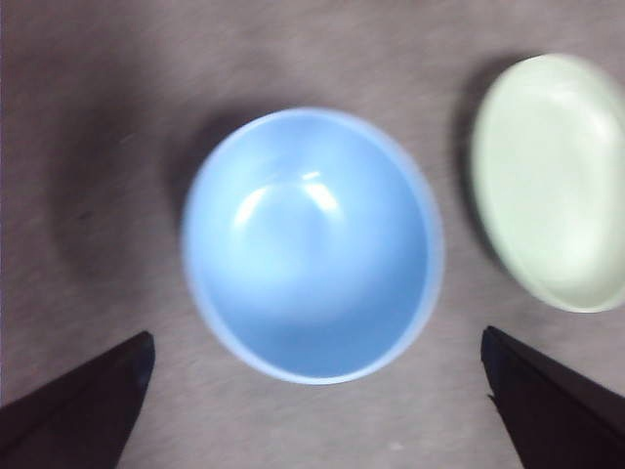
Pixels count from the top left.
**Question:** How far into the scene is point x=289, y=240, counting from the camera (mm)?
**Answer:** 268 millimeters, roughly.

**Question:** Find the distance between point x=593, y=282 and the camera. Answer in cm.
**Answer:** It's roughly 35.1 centimeters from the lens.

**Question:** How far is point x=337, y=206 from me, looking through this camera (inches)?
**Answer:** Close to 10.9 inches.

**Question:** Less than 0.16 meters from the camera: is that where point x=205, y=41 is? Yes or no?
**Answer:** No.

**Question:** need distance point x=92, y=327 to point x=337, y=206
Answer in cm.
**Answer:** They're about 15.0 centimeters apart.

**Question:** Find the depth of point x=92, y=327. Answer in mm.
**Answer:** I'd estimate 224 millimeters.

